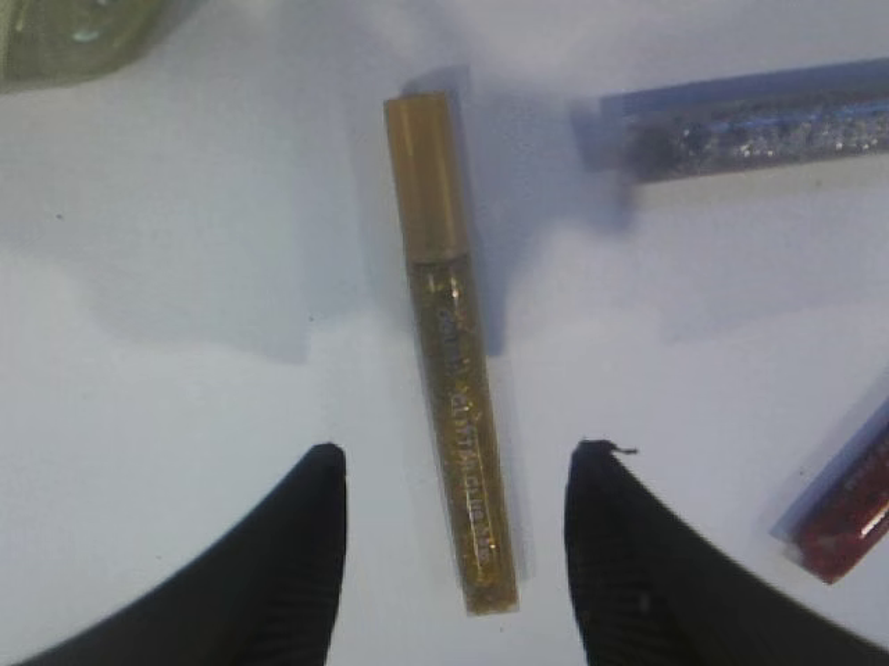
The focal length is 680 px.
| the gold glue stick located at 452,361 est. width | 0.014 m. |
| camera range to the gold glue stick located at 452,361 | 0.150 m. |
